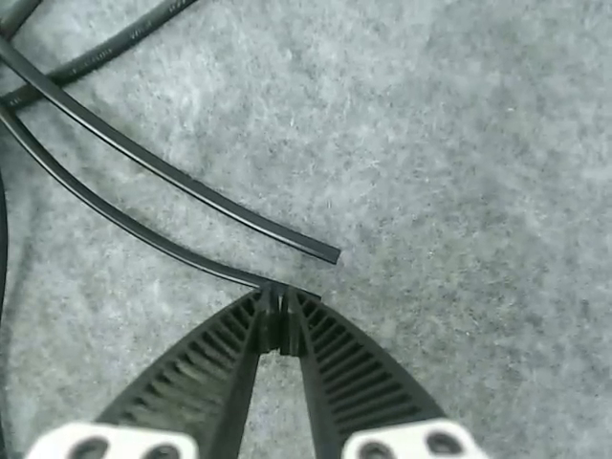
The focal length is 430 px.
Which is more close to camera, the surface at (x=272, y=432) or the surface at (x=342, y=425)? the surface at (x=342, y=425)
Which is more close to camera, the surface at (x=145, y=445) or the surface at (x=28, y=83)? the surface at (x=145, y=445)
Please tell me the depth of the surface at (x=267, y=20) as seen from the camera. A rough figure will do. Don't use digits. six inches
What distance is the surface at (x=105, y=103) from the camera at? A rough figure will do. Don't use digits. six inches
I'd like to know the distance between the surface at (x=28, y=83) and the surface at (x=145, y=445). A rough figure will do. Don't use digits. five inches
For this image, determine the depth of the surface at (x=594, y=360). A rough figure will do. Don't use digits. six inches
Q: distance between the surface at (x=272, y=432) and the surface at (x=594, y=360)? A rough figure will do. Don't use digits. five inches
